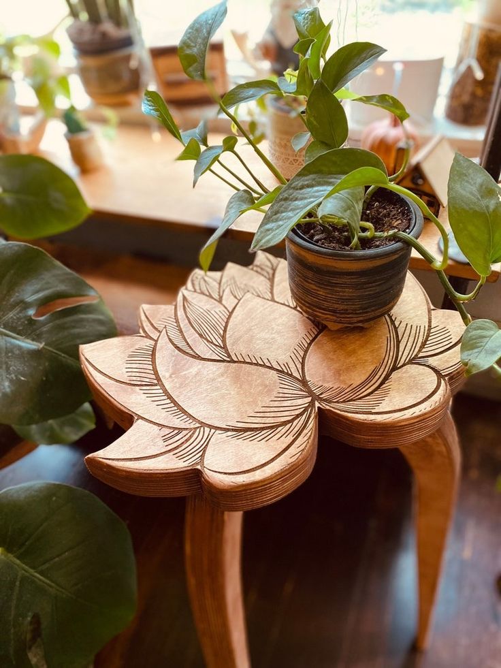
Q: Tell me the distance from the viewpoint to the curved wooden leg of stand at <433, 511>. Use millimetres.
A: 1217mm
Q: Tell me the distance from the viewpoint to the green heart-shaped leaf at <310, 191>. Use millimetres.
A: 762mm
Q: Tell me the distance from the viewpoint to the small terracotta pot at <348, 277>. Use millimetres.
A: 852mm
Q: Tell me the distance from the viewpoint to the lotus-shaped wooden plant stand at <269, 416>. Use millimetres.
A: 866mm
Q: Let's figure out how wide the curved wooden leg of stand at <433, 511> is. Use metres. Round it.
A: 0.05m
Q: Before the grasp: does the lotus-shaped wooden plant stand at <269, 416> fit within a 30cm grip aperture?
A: No
